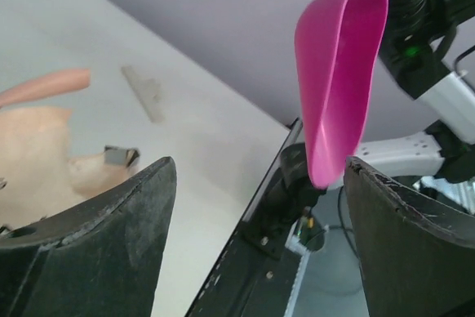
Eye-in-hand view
Which way must the camera pan, right or left, for the bag @ (0, 178) to arrive at the middle of the frame?
left
Where would you grab the bag @ (0, 178), its left or right side, to pull it in toward the middle of the image?
right
